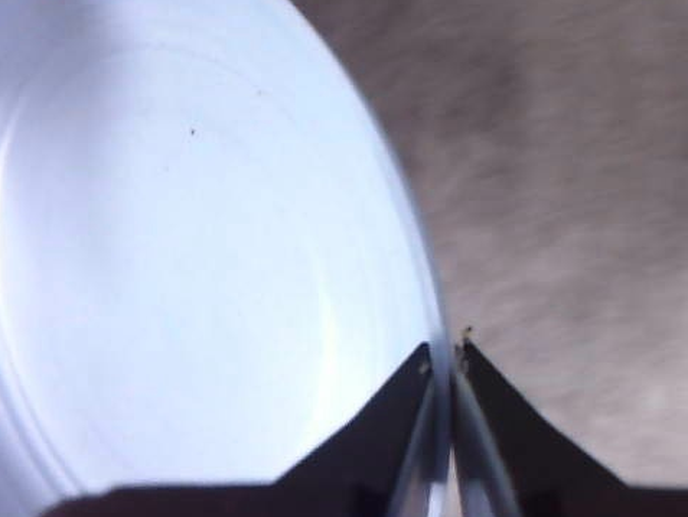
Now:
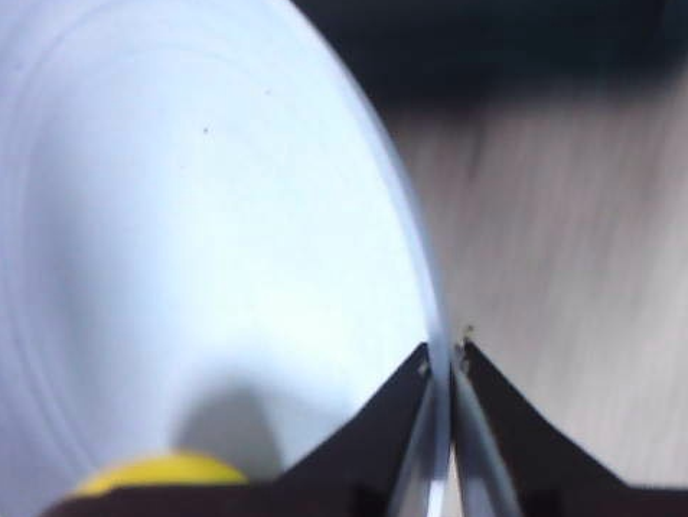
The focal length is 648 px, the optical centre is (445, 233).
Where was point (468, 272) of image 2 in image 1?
[522, 20]
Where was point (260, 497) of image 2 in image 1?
on the gripper
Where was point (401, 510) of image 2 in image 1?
on the gripper
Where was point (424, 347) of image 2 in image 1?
on the gripper
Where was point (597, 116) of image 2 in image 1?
out of view
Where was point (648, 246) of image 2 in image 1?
out of view
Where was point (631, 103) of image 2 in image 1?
out of view
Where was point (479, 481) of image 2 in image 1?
on the gripper
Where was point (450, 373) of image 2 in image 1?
on the gripper
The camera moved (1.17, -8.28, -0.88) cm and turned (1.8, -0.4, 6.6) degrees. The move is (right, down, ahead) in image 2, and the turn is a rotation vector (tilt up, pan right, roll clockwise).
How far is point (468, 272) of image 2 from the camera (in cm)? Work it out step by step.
In image 1: (522, 20)
Lens distortion: small
With the camera's turn undone = (522, 20) rotated by (-1.8, 0.4, -6.6) degrees = (502, 35)
Disparity in y = 35 − 272 = -237 px
Pixels from centre = 35 − 233 = -198 px
Depth = (focal length × move down − pixels from centre × move ahead) ÷ disparity = (648 × (-8.28) − (-198) × (-0.88)) ÷ (-237) = (-5365.44 − 174.24) ÷ (-237) = -5539.68 ÷ (-237) = 23.4 cm
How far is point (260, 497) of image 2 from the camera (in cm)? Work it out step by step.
In image 1: it moves with the camera, so can't triangulate
Depth by eye ≈ 5.7 cm
